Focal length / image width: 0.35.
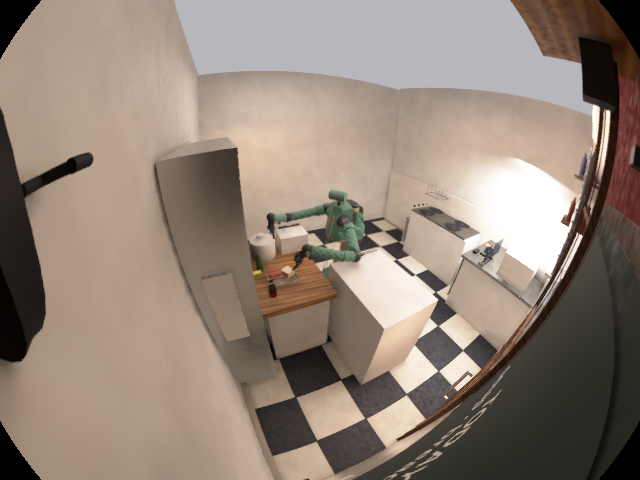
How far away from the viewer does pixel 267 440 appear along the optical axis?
1.346 metres

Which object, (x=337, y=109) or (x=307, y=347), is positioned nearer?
(x=307, y=347)

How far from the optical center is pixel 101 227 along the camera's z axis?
33.8cm

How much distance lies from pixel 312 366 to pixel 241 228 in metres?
1.745

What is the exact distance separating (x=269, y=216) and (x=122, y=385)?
6.511 ft

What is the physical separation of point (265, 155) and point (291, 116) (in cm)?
83.8

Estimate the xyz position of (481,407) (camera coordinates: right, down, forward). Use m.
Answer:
(0.369, 0.383, 0.305)

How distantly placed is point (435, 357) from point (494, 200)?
2514mm

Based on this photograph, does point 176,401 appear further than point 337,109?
No

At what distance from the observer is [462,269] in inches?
99.90

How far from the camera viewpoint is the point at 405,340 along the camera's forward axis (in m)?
1.734

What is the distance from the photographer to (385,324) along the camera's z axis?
4.696 ft

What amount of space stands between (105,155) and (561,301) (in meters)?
1.235

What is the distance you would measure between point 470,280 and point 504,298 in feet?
1.827

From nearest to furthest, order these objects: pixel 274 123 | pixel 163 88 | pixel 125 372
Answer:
pixel 125 372 → pixel 163 88 → pixel 274 123

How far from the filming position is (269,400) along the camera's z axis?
1.714 m

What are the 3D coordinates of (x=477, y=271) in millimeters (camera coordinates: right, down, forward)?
(2009, 402, 2313)

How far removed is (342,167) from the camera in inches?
172.11

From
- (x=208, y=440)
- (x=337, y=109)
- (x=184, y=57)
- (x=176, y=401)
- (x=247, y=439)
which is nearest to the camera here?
(x=176, y=401)

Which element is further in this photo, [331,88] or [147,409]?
[331,88]

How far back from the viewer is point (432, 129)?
346.5 cm

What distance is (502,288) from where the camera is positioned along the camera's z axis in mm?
1977

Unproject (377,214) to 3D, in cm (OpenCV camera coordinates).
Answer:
(144.0, -63.9, 540.0)
